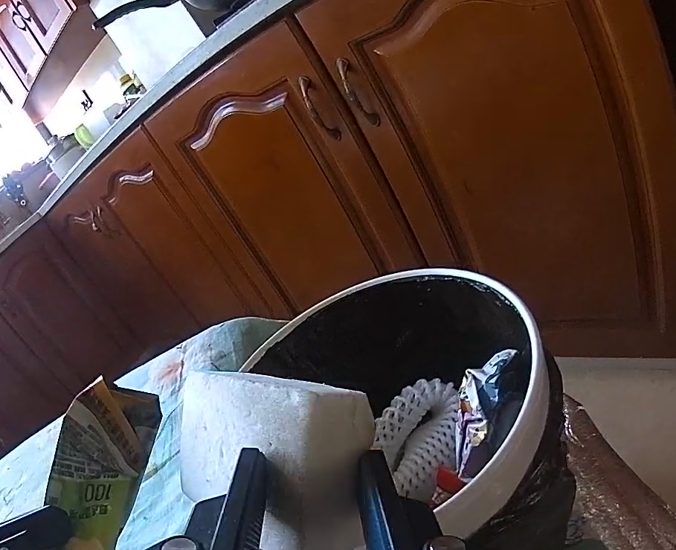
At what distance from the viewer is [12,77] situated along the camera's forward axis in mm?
1465

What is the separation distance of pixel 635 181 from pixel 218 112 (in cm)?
67.8

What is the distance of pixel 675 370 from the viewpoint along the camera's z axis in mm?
637

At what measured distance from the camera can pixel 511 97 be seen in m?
0.531

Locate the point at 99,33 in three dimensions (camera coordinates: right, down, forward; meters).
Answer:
(-0.895, -0.989, 1.440)

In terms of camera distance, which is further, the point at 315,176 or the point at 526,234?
the point at 315,176

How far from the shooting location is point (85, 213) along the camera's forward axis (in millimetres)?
1279

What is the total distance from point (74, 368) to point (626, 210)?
5.758 ft

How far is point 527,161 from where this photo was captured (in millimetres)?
574

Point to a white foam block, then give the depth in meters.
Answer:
(276, 429), 0.120 meters

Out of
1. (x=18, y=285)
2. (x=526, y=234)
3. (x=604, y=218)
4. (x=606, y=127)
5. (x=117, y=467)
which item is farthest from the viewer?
(x=18, y=285)

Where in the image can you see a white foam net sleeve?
[417, 421]

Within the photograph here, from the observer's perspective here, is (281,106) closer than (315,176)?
Yes

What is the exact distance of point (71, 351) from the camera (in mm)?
1514

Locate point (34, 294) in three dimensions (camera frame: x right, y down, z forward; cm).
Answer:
(-111.3, 3.4, 142.5)

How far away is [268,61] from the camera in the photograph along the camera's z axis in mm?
657

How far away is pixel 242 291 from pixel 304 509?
1.032 m

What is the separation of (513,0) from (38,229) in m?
1.668

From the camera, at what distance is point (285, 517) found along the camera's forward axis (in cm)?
10.9
